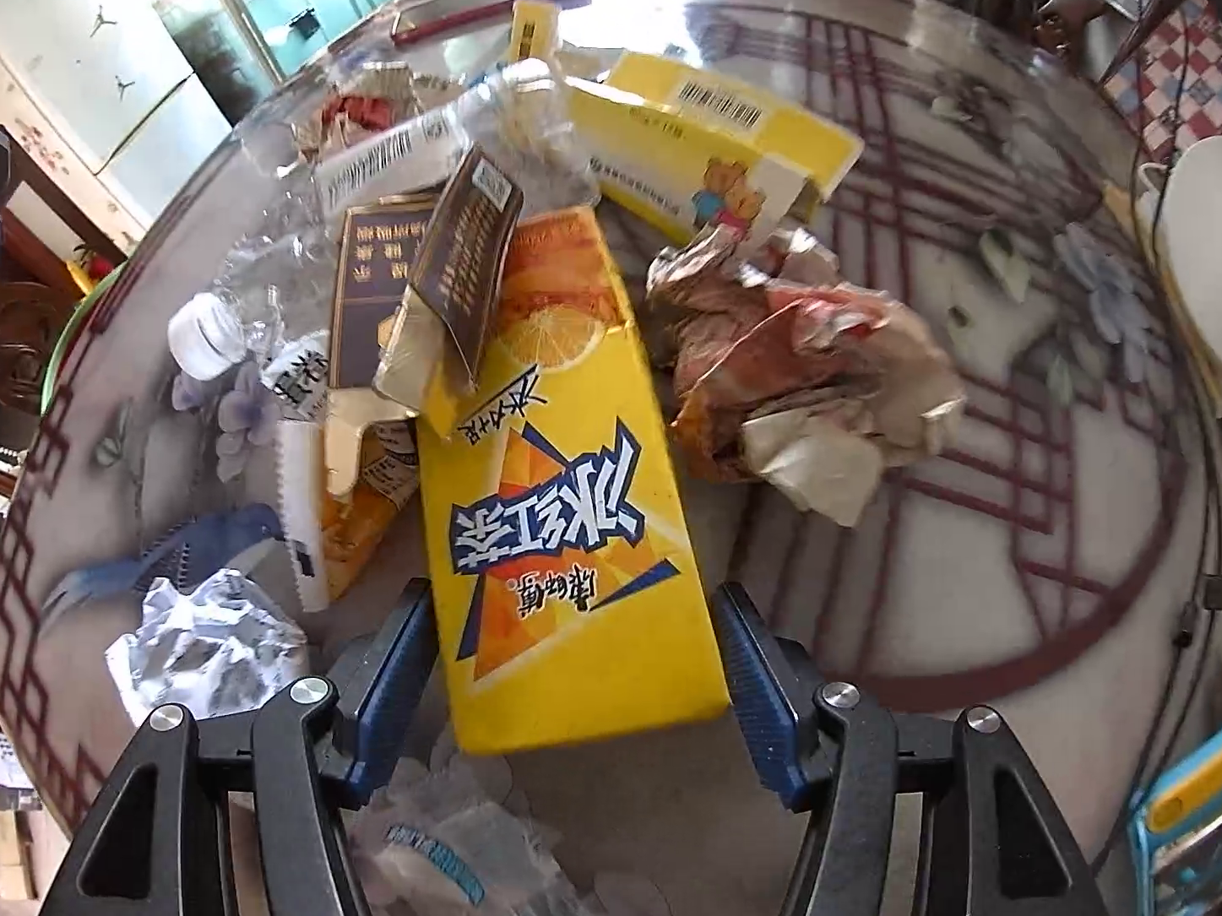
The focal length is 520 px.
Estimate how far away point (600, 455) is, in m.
0.108
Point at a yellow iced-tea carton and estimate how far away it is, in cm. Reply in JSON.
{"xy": [565, 576], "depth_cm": 10.0}
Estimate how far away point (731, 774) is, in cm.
11.3
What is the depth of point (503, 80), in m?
0.140
